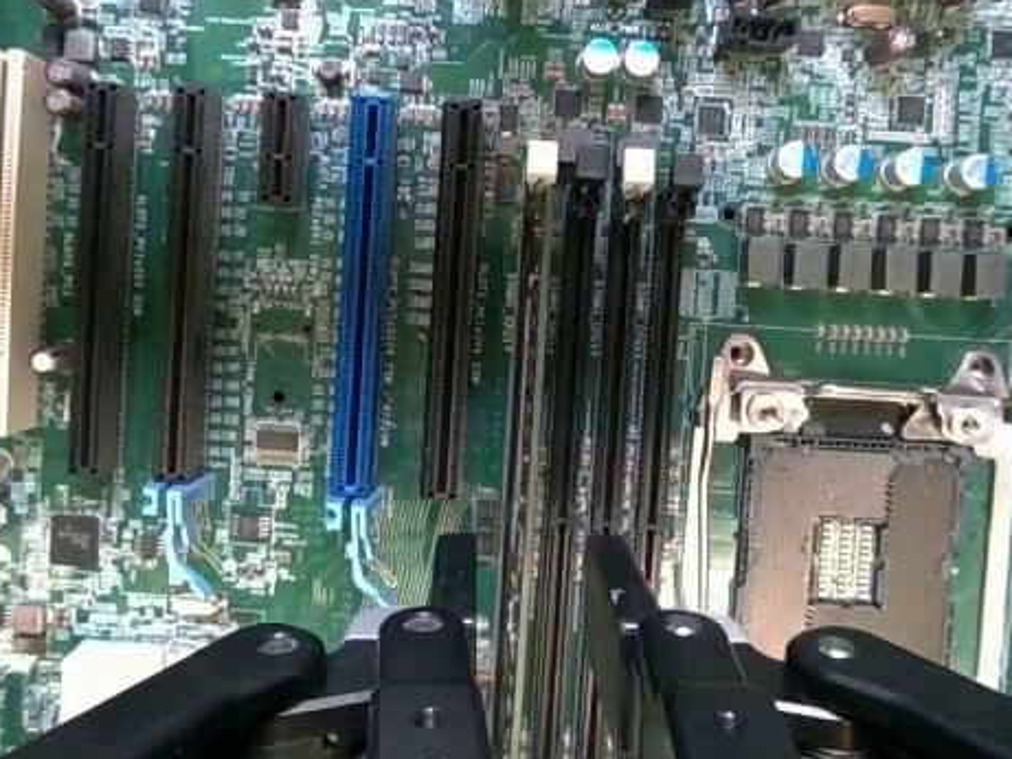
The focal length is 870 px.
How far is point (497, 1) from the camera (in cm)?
20.1
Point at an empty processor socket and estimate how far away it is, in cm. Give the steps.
Position in the image: (852, 527)
Edges: (745, 541), (950, 560)
Span in pixels = √((950 - 745)² + (560 - 541)²) = 206 px
Physical span ≈ 4.9 cm
Distance from the camera = focal length · physical span / span in pixels = 870 · 4.9 / 206 = 20.7 cm
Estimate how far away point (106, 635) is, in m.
0.206
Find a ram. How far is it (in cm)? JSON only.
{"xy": [527, 439], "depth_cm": 20.1}
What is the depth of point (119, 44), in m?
0.202
